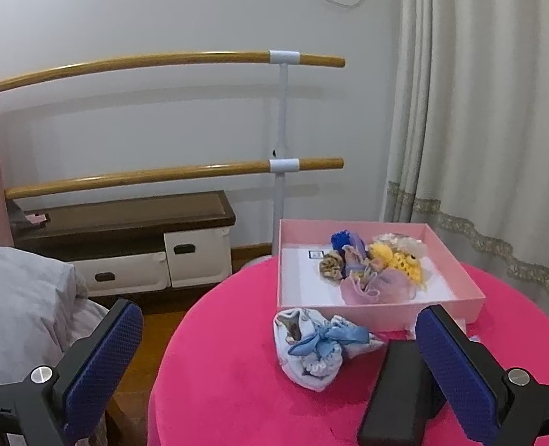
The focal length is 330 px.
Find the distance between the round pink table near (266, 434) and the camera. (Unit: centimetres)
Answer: 26.5
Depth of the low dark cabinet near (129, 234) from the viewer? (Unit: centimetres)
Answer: 137.1
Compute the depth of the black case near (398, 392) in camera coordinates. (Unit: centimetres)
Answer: 26.7
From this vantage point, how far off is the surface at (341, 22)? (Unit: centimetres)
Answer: 153.1
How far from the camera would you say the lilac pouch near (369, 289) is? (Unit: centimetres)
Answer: 41.7
